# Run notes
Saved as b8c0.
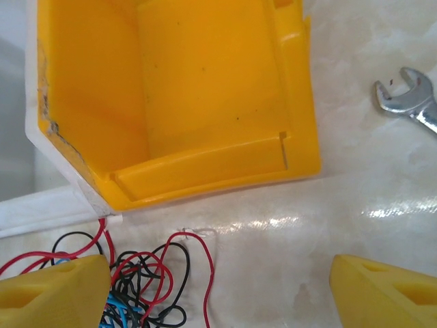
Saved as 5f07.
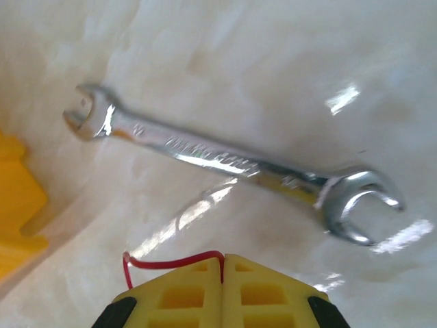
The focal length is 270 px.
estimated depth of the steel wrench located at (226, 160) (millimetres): 115
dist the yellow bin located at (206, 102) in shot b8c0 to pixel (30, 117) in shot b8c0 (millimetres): 100
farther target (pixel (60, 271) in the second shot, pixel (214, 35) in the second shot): pixel (60, 271) in the second shot
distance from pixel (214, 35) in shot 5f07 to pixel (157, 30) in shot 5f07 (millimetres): 27
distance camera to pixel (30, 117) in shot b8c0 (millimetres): 127
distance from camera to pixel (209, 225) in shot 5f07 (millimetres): 123
